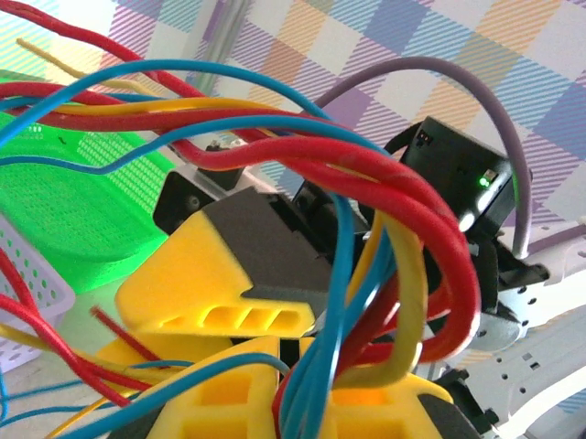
Quick one: depth of point (520, 186)? Answer: 17.8 cm
If I'm looking through this camera, how far away is point (439, 383)? Answer: 39.5 cm
distance from point (50, 389) to point (520, 186)? Answer: 39.0 cm
Point (176, 369) or point (186, 21): which one is farther away from the camera? Answer: Point (186, 21)
How far does the camera sit from point (165, 54)? Answer: 75.2 cm
distance from camera to point (50, 389)? Answer: 31.4 cm
